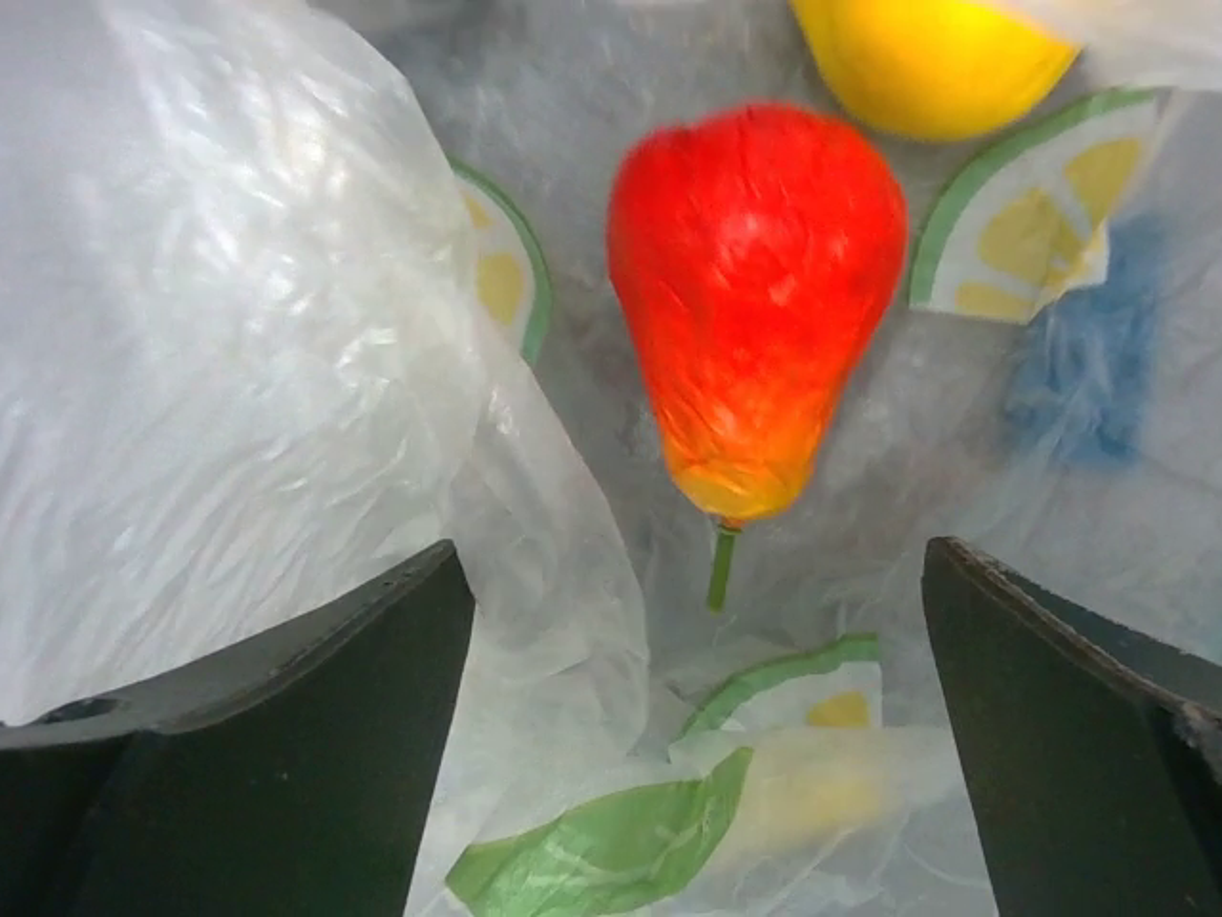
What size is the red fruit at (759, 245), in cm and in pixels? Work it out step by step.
True span: about 6.7 cm
Endpoints: (719, 113), (820, 446)
Apparent span = sqrt((820 - 719)^2 + (446 - 113)^2) = 348 px
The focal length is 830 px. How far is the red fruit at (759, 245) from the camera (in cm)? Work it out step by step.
Depth = focal length * true span / apparent span = 830 * 6.7 / 348 = 16.0 cm
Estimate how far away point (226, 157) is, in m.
0.182
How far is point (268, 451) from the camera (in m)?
0.184
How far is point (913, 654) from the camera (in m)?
0.198
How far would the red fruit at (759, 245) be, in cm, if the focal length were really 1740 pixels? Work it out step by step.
Depth = focal length * true span / apparent span = 1740 * 6.7 / 348 = 33.5 cm
